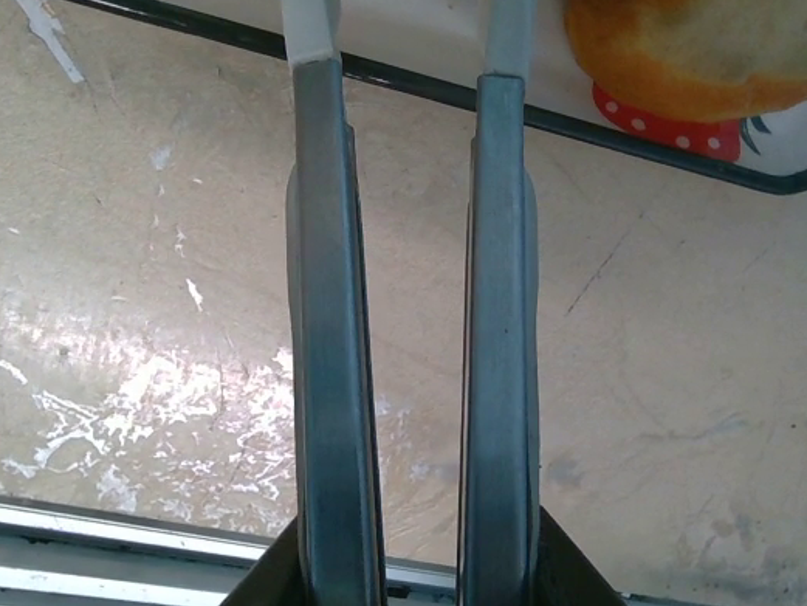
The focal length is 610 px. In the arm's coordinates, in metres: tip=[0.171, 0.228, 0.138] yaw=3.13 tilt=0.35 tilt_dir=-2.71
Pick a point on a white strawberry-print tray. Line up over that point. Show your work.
White strawberry-print tray: at (408, 37)
Spot straight below the gripper: (423, 536)
Offset right in the image: about 0.039 m, after correcting for the viewing angle (in raw pixels, the point is left of the landing spot)
Offset up in the image: about 0.087 m
Image right, in the arm's axes = (cos(yaw), sin(yaw)) = (cos(3.13), sin(3.13)) = (-1.000, 0.012)
Image up, in the arm's axes = (-sin(yaw), cos(yaw)) = (-0.012, -1.000)
Move = offset right * image right + offset up * image up = 0.039 * (-1.000, 0.012) + 0.087 * (-0.012, -1.000) = (-0.040, -0.087) m
New position = tip + move = (0.171, 0.228) + (-0.040, -0.087) = (0.131, 0.141) m
Distance to move = sqrt((-0.040)^2 + (-0.087)^2) = 0.096 m
Lined up before the move (within 0.02 m)? 0.096 >= 0.02, so no
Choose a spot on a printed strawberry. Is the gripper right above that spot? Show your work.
Printed strawberry: at (714, 140)
Spot straight below the gripper: (423, 536)
Offset right in the image: about 0.161 m
Offset up in the image: about 0.053 m
Image right, in the arm's axes = (cos(yaw), sin(yaw)) = (cos(3.13), sin(3.13)) = (-1.000, 0.012)
Image up, in the arm's axes = (-sin(yaw), cos(yaw)) = (-0.012, -1.000)
Move = offset right * image right + offset up * image up = 0.161 * (-1.000, 0.012) + 0.053 * (-0.012, -1.000) = (-0.162, -0.051) m
New position = tip + move = (0.171, 0.228) + (-0.162, -0.051) = (0.009, 0.177) m
Distance to move = sqrt((-0.162)^2 + (-0.051)^2) = 0.170 m
Lined up (within 0.02 m)? 0.170 >= 0.02, so no
